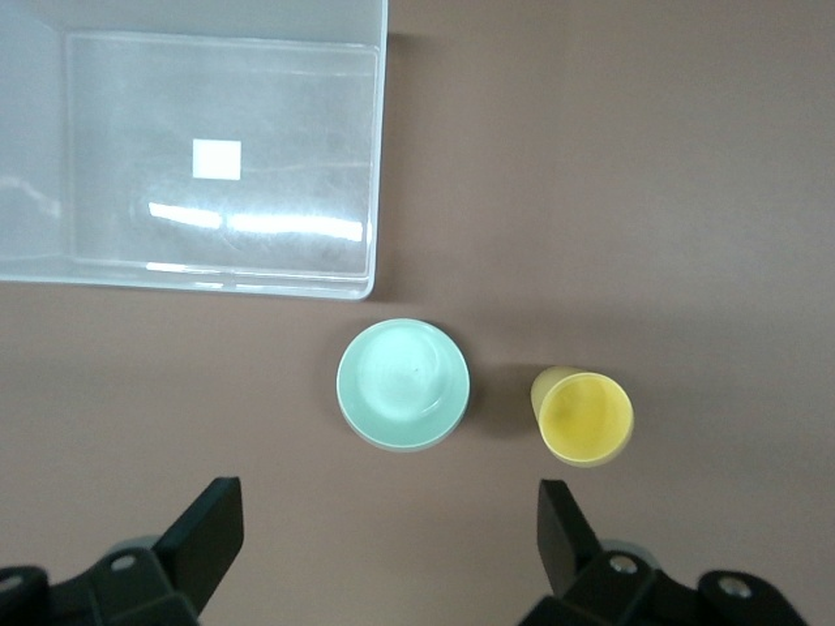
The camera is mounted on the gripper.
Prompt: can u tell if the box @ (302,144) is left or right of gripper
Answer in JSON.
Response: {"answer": "left"}

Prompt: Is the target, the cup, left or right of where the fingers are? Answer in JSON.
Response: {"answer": "right"}

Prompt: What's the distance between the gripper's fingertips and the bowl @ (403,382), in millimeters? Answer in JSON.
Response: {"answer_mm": 331}

